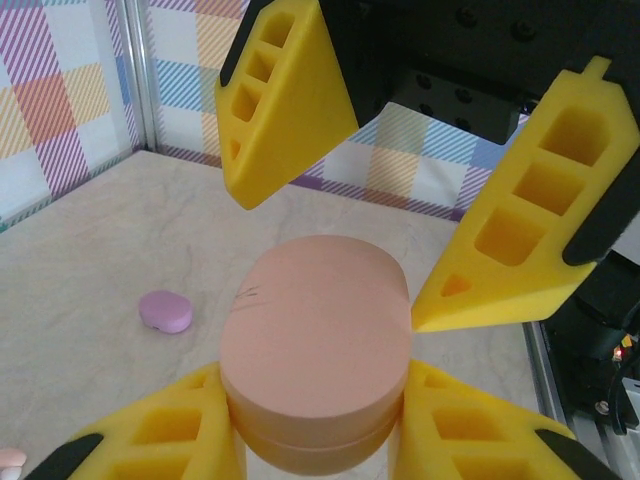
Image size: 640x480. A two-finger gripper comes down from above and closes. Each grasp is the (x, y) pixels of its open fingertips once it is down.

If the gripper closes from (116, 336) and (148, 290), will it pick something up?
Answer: No

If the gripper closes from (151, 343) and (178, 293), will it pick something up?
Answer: Yes

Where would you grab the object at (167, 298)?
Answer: [[136, 343], [166, 289]]

